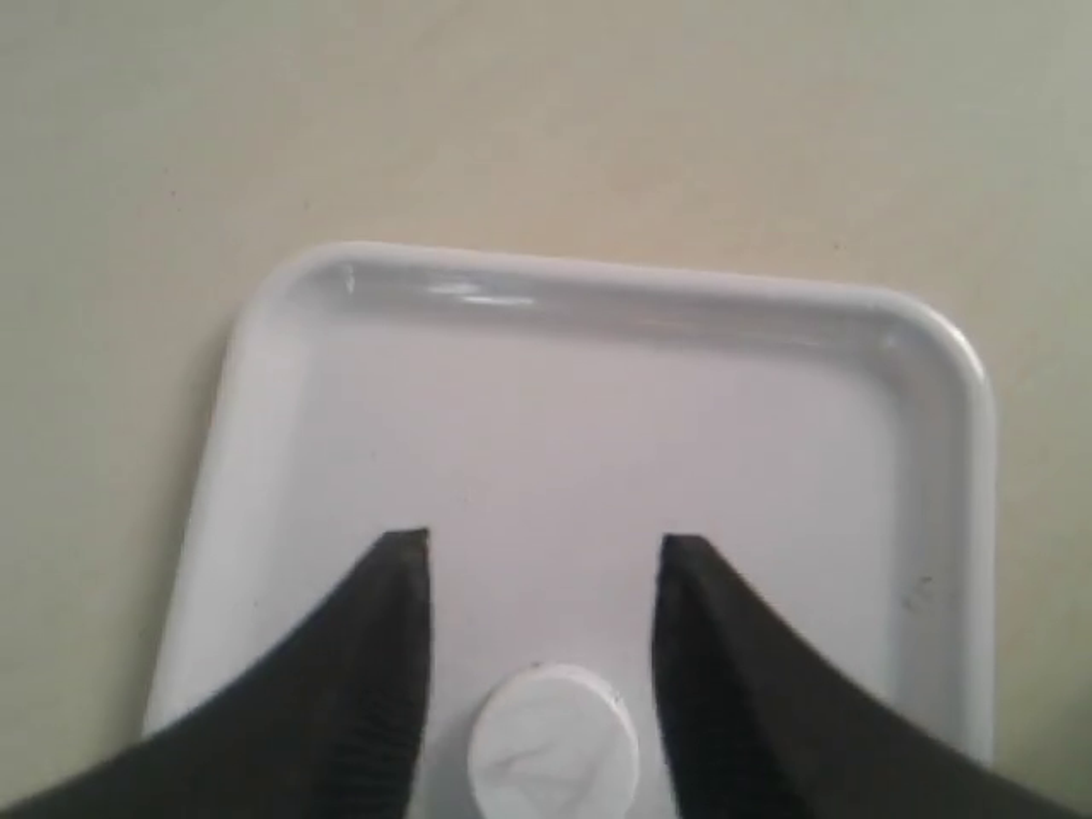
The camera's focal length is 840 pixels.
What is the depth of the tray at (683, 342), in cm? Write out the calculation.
True size ≈ 20.7 cm
Edges: (191, 512), (993, 584)
Apparent size = √((993 - 191)² + (584 - 512)²) = 805 px
Distance from the camera = focal length · true size / apparent size = 840 · 20.7 / 805 = 21.6 cm
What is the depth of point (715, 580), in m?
0.101
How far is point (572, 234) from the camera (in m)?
0.240
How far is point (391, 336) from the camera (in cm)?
23.7
